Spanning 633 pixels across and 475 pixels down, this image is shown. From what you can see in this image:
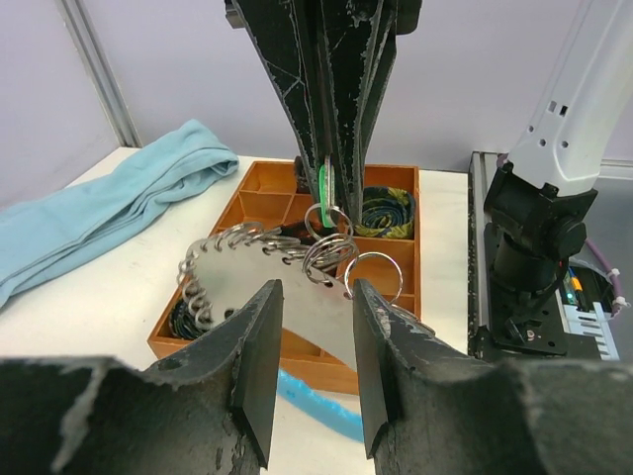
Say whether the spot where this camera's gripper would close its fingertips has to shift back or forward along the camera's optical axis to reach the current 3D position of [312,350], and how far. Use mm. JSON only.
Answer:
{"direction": "forward", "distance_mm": 248}

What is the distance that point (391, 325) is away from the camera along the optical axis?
9.7 centimetres

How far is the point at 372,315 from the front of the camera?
104mm

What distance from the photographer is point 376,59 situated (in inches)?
5.39

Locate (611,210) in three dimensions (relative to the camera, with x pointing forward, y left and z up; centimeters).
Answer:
(54.3, -41.2, 3.8)

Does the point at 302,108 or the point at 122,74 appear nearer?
the point at 302,108

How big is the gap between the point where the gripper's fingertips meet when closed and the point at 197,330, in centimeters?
25.3

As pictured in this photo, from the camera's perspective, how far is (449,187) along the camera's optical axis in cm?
62.1

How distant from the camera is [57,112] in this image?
2.291ft

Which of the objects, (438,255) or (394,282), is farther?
(438,255)

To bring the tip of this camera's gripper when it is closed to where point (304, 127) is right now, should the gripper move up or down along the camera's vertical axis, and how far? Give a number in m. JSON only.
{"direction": "up", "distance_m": 0.055}

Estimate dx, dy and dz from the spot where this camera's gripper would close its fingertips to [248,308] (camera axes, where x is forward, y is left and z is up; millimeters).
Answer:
(-38, 19, -1)

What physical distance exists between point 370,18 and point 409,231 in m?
0.375

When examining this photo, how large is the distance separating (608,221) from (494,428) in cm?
61.9

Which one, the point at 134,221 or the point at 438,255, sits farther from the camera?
the point at 134,221

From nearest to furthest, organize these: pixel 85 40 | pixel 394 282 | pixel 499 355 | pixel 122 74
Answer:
1. pixel 499 355
2. pixel 394 282
3. pixel 85 40
4. pixel 122 74

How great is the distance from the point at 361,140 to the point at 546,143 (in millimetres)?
248

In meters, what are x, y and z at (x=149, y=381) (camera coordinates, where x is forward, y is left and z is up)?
(0.040, 0.018, -0.015)

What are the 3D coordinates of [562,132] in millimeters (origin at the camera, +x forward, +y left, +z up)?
(310, -195, 85)

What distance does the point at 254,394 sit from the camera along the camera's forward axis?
8.2cm

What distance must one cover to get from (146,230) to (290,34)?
54.3cm

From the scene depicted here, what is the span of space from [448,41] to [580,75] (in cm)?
34.3

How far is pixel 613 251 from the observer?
478 millimetres

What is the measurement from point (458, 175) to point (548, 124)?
12.98 inches

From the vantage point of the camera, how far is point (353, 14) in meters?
0.104

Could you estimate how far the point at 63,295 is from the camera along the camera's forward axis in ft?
1.615

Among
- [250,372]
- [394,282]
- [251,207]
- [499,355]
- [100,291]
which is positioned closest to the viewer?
[250,372]
